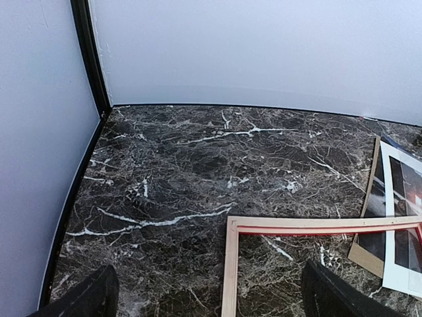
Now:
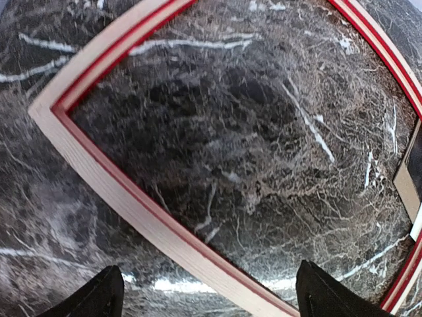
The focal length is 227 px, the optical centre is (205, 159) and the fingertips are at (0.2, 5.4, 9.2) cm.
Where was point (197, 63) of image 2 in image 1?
[204, 226]
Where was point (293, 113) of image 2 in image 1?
[260, 241]
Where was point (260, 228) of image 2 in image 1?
[252, 304]
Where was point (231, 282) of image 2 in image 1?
out of view
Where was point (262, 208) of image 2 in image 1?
[251, 293]
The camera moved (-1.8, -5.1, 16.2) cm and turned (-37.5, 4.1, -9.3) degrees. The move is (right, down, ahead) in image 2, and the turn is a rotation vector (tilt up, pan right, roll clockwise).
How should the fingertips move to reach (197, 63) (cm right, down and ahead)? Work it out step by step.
In image 1: (204, 226)
Lens distortion: small
Corrected for the turn = (204, 226) rotated by (37.5, -4.1, 9.3) degrees = (188, 70)
Parallax in x = 188 - 197 = -9 px, too small to triangulate
Estimated depth ≈ 17.2 cm
Right of the camera ≈ -0.6 cm
Down from the camera ≈ -7.8 cm
From the fingertips = (right, down, depth) - fingertips = (-0.6, -7.8, 17.2) - (0.2, 5.4, 9.2) = (-0.8, -13.2, 8.0) cm
Is that point where the fingertips would close? no
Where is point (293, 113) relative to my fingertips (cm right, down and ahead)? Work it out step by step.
In image 1: (260, 241)
Lens distortion: small
Corrected for the turn = (260, 241) rotated by (37.5, -4.1, 9.3) degrees = (240, 94)
Parallax in x = 240 - 293 = -53 px
Pixels from centre = 240 - 205 = 35 px
Depth = (focal length × move right - pixels from centre × move ahead) / parallax = (227 × (-1.8) - 35 × 16.2) / (-53) = (-408.6 - 567) / (-53) = -975.6 / (-53) = 18.4 cm
Right of the camera ≈ 7.6 cm
Down from the camera ≈ -3.9 cm
From the fingertips = (right, down, depth) - fingertips = (7.6, -3.9, 18.4) - (0.2, 5.4, 9.2) = (7.4, -9.3, 9.2) cm
Is that point where the fingertips would close? no
